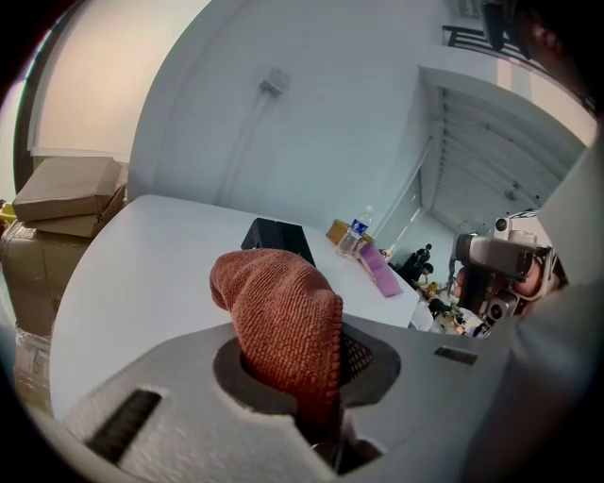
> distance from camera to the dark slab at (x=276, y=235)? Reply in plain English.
In this image, the depth of the dark slab at (x=276, y=235) is roughly 26.6 cm.
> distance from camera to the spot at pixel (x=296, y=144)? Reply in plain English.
In this image, the depth of the spot at pixel (x=296, y=144) is roughly 55.5 cm.
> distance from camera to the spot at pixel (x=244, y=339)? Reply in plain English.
In this image, the depth of the spot at pixel (x=244, y=339) is roughly 6.5 cm.
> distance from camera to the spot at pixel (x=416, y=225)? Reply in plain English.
In this image, the depth of the spot at pixel (x=416, y=225) is roughly 382.9 cm.
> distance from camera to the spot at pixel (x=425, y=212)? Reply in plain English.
In this image, the depth of the spot at pixel (x=425, y=212) is roughly 363.9 cm.
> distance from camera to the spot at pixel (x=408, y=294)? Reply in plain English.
In this image, the depth of the spot at pixel (x=408, y=294) is roughly 57.4 cm.
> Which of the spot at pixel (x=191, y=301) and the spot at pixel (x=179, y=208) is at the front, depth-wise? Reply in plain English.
Between the spot at pixel (x=191, y=301) and the spot at pixel (x=179, y=208), the one that comes first in depth is the spot at pixel (x=191, y=301).
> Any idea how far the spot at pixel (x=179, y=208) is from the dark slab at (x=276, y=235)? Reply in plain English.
The distance from the spot at pixel (x=179, y=208) to the dark slab at (x=276, y=235) is 32.9 cm.
